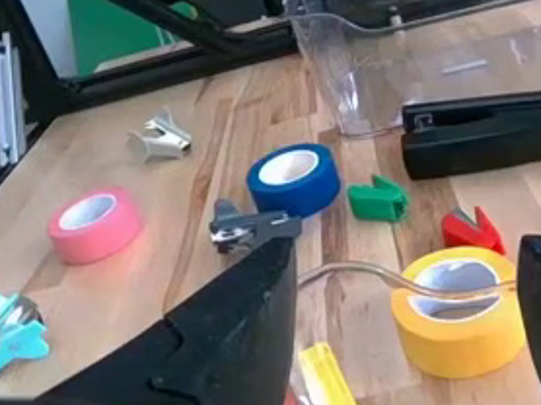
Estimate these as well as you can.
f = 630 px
Query: Should someone behind the camera, looking the same way, grab the teal staple remover with their left or right hand to avoid reaching across their body?
A: left B: right
Result: A
Query: If this photo were mirrored horizontally, which would appear on the right, the teal staple remover or the pink tape roll at pixel (96, 226)?
A: the teal staple remover B: the pink tape roll
Result: A
Query: For someone facing the camera, would it be right to tell them the blue roll at pixel (294, 178) is on their right compared to the pink tape roll at pixel (96, 226)?
A: no B: yes
Result: A
